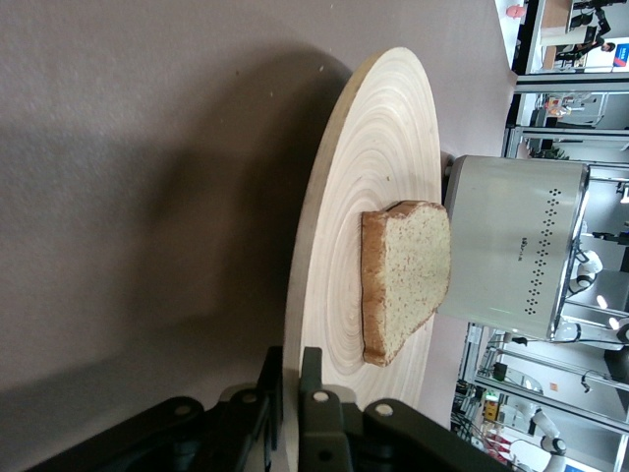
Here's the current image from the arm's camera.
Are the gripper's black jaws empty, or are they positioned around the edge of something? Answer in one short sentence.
The jaws are around the edge of the round wooden plate.

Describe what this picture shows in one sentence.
A sideways view shows a black gripper at the edge of a round wooden plate holding a slice of bread, with a pale appliance beside it and a lab with robot arms in the background.

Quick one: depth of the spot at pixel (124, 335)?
I'd say 14.3 centimeters.

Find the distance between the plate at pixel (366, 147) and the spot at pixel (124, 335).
Estimated: 16.1 centimeters.

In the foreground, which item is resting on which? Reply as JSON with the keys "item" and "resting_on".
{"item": "slice of bread", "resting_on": "round wooden plate"}

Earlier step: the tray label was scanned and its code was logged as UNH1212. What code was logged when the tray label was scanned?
UNH1212

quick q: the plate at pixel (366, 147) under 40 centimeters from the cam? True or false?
True

